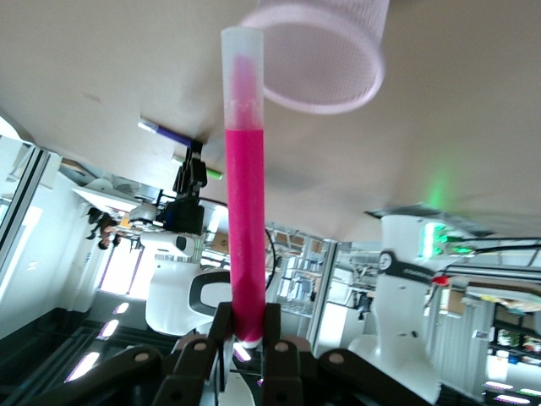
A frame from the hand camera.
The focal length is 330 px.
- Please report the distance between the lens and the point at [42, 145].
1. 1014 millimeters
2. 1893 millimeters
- 1. 1014 millimeters
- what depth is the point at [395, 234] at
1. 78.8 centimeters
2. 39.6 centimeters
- 1. 78.8 centimeters
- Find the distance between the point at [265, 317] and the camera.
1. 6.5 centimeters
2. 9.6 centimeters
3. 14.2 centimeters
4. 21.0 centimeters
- 3. 14.2 centimeters
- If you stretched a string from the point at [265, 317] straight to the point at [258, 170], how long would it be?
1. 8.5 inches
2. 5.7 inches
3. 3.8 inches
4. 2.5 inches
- 4. 2.5 inches
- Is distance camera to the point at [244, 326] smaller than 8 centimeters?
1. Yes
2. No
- 2. No
